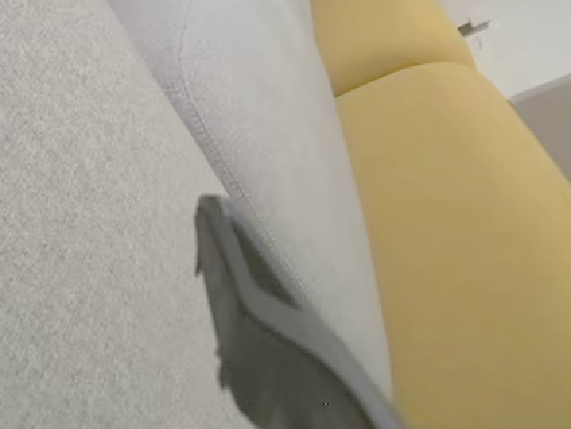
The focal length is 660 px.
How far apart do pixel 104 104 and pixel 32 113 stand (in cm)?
6.9

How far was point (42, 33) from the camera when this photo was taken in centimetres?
25.6

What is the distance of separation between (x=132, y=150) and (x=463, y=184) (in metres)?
1.072

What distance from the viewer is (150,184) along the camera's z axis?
303 millimetres

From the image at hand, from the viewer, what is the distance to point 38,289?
0.191 metres

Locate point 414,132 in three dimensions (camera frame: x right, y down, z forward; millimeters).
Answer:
(252, -170, 1505)

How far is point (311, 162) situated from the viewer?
831 millimetres

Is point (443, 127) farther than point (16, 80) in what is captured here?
Yes

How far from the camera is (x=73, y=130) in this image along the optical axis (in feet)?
0.815

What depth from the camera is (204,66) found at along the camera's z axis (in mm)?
657

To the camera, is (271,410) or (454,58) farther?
(454,58)

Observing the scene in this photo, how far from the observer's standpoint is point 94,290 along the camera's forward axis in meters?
0.221

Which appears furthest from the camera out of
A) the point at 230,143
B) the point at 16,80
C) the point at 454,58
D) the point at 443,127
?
the point at 454,58

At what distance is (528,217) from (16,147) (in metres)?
1.071

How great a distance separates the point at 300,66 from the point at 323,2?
1338 millimetres

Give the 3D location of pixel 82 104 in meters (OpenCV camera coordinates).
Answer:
(-0.081, -0.045, 0.265)

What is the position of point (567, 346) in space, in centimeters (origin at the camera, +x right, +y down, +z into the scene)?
(33.3, 16.0, 97.1)

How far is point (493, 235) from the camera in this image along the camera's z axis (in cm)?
117.3

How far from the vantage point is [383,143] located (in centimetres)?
151.5

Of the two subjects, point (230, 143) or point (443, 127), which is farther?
point (443, 127)

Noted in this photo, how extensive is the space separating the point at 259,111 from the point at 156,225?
0.448m

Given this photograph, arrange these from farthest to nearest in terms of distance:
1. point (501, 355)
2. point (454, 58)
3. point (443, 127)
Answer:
point (454, 58)
point (443, 127)
point (501, 355)

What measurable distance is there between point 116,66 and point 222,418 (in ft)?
0.572
